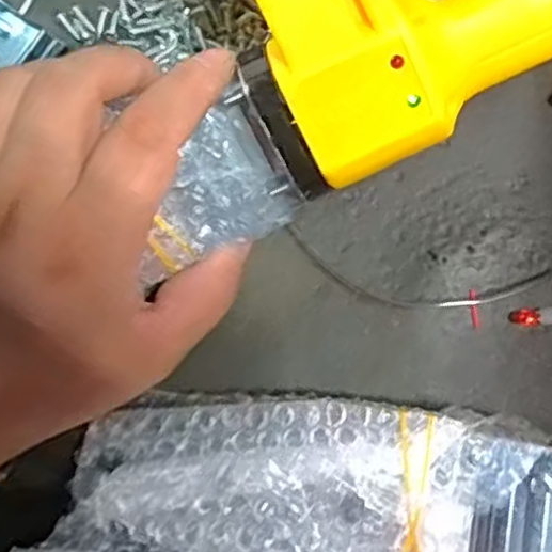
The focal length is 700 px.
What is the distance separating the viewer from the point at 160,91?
21.4cm

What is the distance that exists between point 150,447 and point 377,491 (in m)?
0.080

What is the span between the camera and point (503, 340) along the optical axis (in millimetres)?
263

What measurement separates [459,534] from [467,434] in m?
0.030

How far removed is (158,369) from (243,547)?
2.44 inches

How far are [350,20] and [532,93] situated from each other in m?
0.100

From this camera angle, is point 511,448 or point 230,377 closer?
point 511,448

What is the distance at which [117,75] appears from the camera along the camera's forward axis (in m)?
0.231

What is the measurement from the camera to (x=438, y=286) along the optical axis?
0.269 m

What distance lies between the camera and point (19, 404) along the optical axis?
23.4 centimetres

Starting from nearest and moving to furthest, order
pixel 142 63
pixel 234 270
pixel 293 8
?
pixel 293 8 → pixel 142 63 → pixel 234 270

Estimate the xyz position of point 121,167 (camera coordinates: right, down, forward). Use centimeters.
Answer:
(-4.4, -3.3, 21.2)

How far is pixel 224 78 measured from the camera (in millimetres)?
228

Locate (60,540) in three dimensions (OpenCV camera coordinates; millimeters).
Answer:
(-64, 79, 251)

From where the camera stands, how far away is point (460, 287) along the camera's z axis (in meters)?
0.268

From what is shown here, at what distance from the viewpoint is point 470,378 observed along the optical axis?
264 millimetres

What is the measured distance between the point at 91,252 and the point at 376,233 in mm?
109

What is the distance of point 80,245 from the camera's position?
0.218m

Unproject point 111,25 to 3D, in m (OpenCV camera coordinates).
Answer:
(-0.069, -0.107, 0.300)

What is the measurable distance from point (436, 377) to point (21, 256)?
0.484ft

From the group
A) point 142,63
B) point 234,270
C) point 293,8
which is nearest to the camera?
point 293,8

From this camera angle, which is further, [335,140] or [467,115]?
[467,115]
